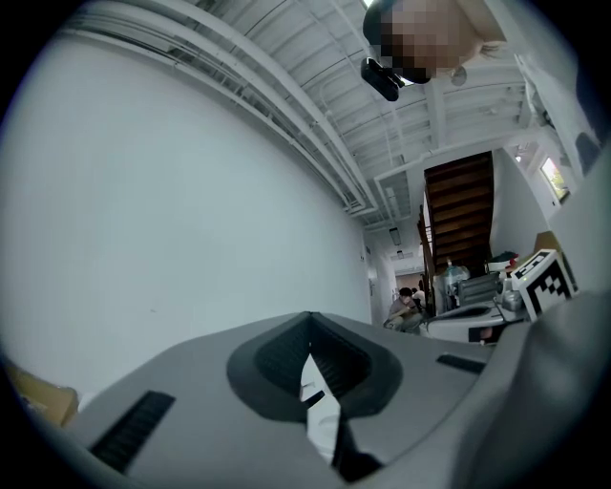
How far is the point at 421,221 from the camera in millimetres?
2737

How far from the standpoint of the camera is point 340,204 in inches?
89.92

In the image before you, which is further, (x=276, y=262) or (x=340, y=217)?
(x=340, y=217)

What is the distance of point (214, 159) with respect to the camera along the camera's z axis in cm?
72.0

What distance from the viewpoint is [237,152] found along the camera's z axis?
870 millimetres

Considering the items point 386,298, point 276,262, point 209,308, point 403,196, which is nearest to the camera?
point 209,308

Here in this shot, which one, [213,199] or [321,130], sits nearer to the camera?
[213,199]

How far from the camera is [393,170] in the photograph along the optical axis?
157.4 centimetres

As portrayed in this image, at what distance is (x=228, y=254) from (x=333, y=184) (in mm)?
1540

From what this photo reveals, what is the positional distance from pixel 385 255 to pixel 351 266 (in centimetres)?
361.8

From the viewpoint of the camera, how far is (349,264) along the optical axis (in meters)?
2.018

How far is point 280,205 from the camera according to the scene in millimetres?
1126

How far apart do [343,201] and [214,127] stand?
2.052m

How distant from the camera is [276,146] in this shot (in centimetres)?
126.5

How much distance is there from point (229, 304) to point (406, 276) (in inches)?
319.66

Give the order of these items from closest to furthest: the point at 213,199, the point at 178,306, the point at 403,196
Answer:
the point at 178,306 → the point at 213,199 → the point at 403,196

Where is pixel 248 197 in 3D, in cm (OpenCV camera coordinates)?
(-38.5, -30.5, 89.0)

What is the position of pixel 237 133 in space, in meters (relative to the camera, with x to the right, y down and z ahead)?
(-0.541, -0.855, 0.892)

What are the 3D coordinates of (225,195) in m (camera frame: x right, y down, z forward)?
(-0.476, -0.281, 0.756)

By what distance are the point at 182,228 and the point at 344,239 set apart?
6.126 ft

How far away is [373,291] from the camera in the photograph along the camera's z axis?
2.756 meters

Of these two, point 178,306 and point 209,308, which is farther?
point 209,308

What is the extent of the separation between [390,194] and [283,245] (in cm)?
198.1
